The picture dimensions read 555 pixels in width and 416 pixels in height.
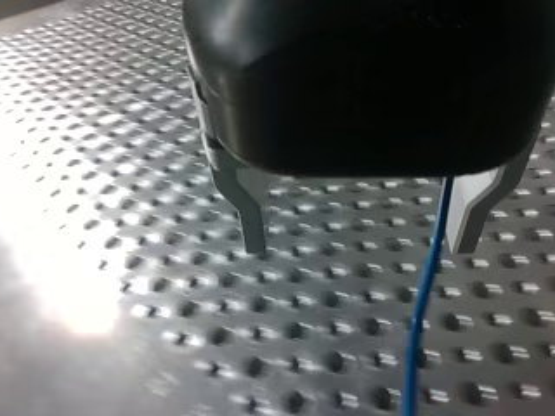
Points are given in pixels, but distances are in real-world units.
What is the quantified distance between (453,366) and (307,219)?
96mm

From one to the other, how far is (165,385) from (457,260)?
0.119 meters

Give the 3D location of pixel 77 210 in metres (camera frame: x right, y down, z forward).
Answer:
(-0.099, 0.001, 0.270)

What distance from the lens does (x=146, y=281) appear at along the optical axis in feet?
0.732

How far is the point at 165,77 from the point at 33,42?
167 mm

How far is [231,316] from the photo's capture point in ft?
0.658

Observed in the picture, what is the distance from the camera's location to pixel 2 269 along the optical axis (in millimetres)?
242

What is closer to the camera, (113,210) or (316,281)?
(316,281)

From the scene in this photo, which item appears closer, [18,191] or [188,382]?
[188,382]

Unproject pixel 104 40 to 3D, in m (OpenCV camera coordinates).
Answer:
(-0.144, -0.140, 0.460)

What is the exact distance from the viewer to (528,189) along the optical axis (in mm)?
234

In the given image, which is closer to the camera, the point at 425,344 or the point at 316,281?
the point at 425,344

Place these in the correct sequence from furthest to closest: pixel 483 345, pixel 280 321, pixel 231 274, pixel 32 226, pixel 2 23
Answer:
pixel 2 23 > pixel 32 226 > pixel 231 274 > pixel 280 321 > pixel 483 345

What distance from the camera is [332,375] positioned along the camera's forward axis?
17.3 cm

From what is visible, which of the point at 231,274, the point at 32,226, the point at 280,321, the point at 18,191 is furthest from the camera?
the point at 18,191

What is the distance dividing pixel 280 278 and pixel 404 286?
50 millimetres

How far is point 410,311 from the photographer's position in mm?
189

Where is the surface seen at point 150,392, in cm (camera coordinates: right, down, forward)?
(-4.3, 6.2, 18.0)

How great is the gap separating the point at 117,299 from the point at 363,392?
108 mm

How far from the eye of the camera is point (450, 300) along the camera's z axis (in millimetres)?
190

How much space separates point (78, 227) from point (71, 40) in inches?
10.70

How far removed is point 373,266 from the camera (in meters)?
0.210

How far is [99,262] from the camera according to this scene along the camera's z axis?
0.777ft
